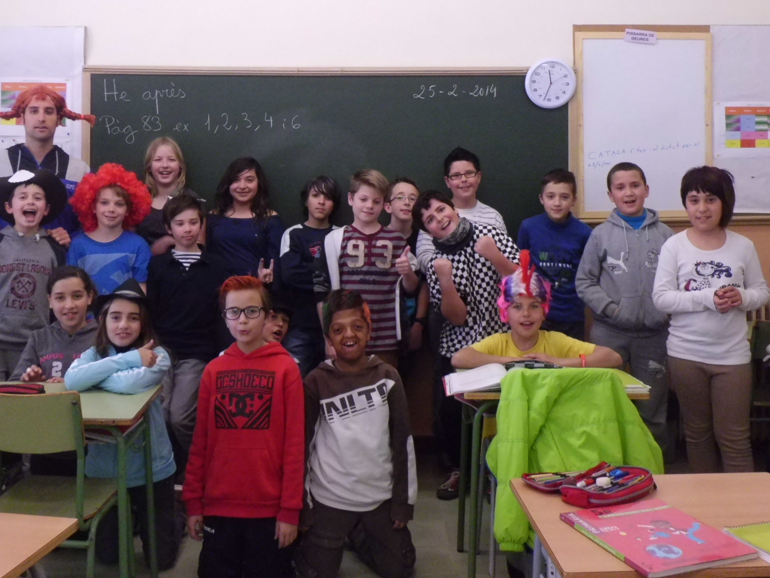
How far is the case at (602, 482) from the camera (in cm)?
199.7
